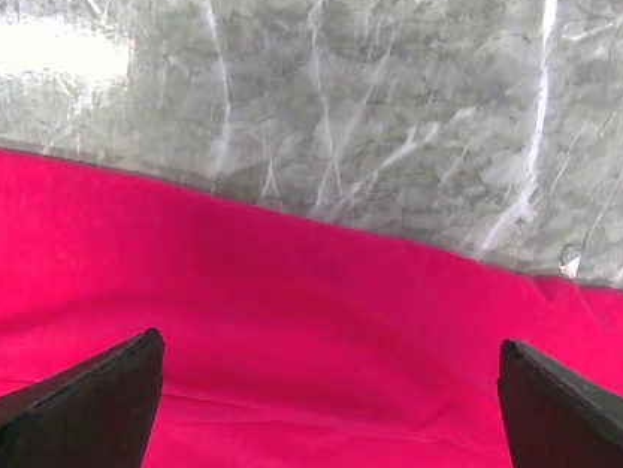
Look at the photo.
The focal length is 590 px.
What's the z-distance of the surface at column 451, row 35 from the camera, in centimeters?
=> 21.5 centimeters
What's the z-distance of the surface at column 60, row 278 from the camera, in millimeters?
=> 206 millimeters
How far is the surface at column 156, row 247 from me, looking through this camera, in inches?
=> 8.2 inches
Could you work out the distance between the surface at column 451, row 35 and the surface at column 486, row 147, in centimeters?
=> 4.4 centimeters
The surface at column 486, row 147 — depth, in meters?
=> 0.229 meters
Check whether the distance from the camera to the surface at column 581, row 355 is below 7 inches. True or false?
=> false
